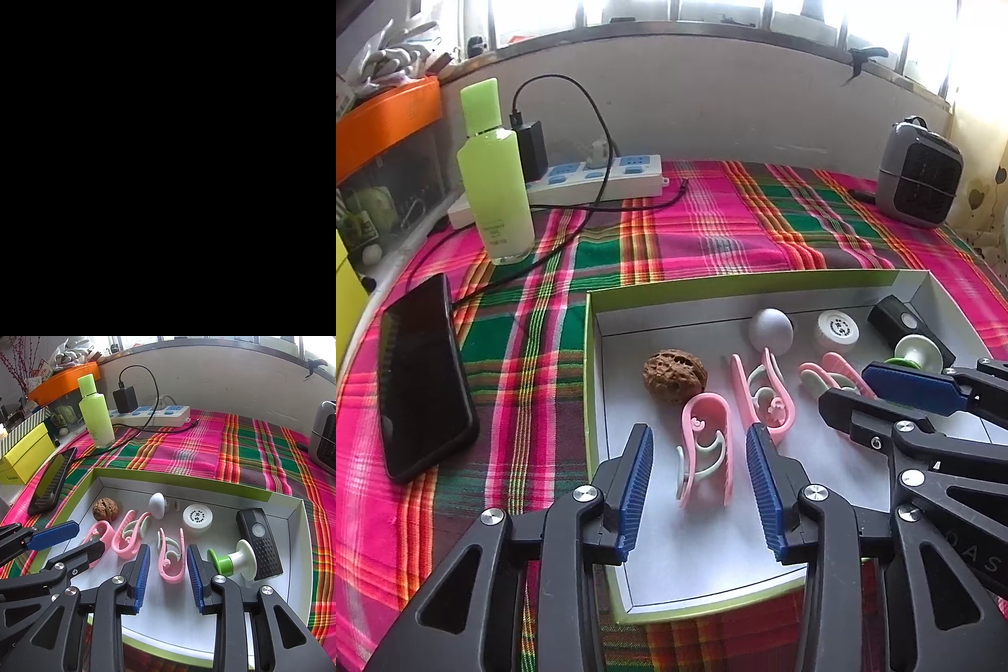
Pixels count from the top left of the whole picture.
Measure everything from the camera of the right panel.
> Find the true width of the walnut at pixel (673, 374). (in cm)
about 2.8 cm
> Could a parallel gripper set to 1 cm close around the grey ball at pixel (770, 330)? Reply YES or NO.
NO
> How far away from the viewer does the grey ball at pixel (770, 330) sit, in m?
about 0.161 m
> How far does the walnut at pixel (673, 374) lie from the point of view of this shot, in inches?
about 5.4 in
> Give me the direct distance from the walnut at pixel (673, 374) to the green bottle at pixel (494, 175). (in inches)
about 7.7 in
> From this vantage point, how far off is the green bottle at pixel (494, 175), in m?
about 0.168 m
